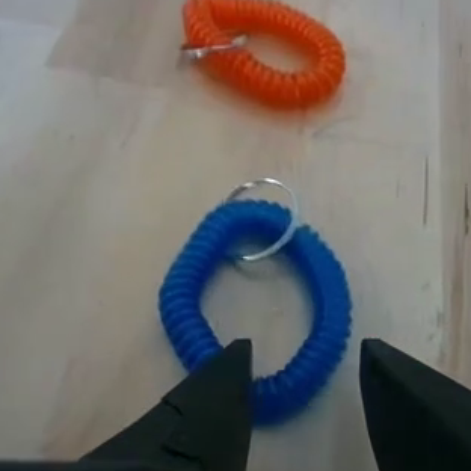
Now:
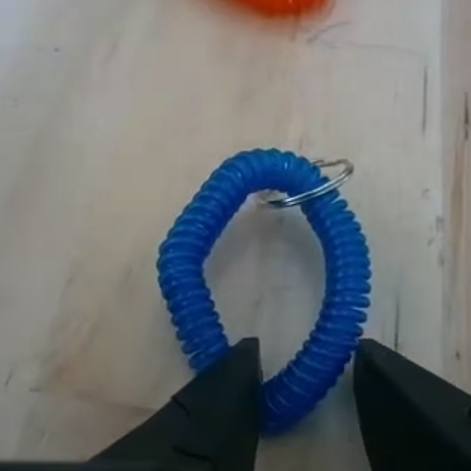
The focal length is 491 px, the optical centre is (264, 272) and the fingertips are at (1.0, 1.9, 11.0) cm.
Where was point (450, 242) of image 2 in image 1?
[450, 335]
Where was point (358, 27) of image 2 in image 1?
[362, 123]
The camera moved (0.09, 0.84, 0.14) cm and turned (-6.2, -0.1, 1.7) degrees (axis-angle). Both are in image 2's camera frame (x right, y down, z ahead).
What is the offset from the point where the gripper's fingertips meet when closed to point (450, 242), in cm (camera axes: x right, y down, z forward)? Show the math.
In image 1: (450, 335)
Lens distortion: small
Corrected for the turn = (450, 335) rotated by (6.2, 0.1, -1.7) degrees = (451, 276)
Parallax in y = 276 − 242 = 34 px
Pixels from centre = 276 − 272 = 4 px
Depth = (focal length × move down − pixels from centre × move ahead) ÷ parallax = (491 × 0.84 − 4 × 0.14) ÷ 34 = (412.44 − 0.56) ÷ 34 = 411.88 ÷ 34 = 12.1 cm
Right of the camera = (x − centre x) × depth ÷ focal length = (450 − 264) × 12.1 ÷ 491 = 4.6 cm
Down from the camera = (y − centre y) × depth ÷ focal length = (242 − 272) × 12.1 ÷ 491 = -0.7 cm
From the fingertips = (right, down, depth) − fingertips = (4.6, -0.7, 12.1) − (1.0, 1.9, 11.0) = (3.6, -2.6, 1.1) cm
If I closed now, would that point be between the fingertips? no
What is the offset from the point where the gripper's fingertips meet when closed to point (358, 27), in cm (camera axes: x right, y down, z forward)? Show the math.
In image 1: (362, 123)
Lens distortion: small
Corrected for the turn = (362, 123) rotated by (6.2, 0.1, -1.7) degrees = (361, 60)
Parallax in y = 60 − 27 = 33 px
Pixels from centre = 60 − 272 = -212 px
Depth = (focal length × move down − pixels from centre × move ahead) ÷ parallax = (491 × 0.84 − (-212) × 0.14) ÷ 33 = (412.44 − (-29.68)) ÷ 33 = 442.12 ÷ 33 = 13.4 cm
Right of the camera = (x − centre x) × depth ÷ focal length = (358 − 264) × 13.4 ÷ 491 = 2.6 cm
Down from the camera = (y − centre y) × depth ÷ focal length = (27 − 272) × 13.4 ÷ 491 = -6.7 cm
From the fingertips = (right, down, depth) − fingertips = (2.6, -6.7, 13.4) − (1.0, 1.9, 11.0) = (1.6, -8.6, 2.4) cm
If I closed now, would that point be between the fingertips? no
